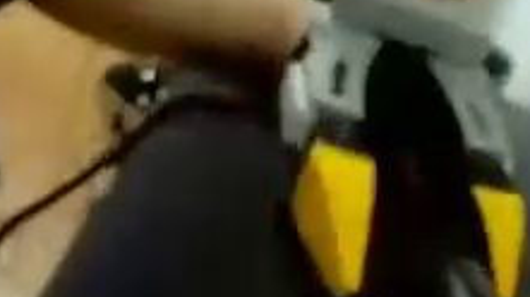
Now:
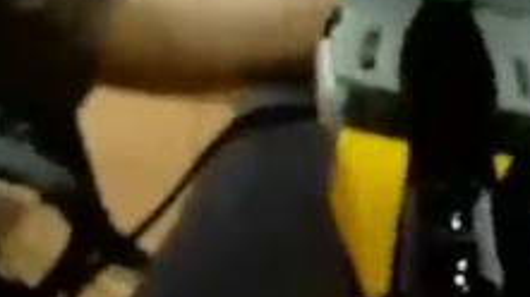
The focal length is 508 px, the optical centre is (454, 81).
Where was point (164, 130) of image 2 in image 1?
[45, 47]
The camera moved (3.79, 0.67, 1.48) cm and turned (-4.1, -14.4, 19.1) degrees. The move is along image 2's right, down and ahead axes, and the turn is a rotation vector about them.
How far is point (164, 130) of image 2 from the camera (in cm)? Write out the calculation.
Match in image 1: (45, 47)
Lens distortion: too large to triangulate
Estimated depth ≈ 167.3 cm
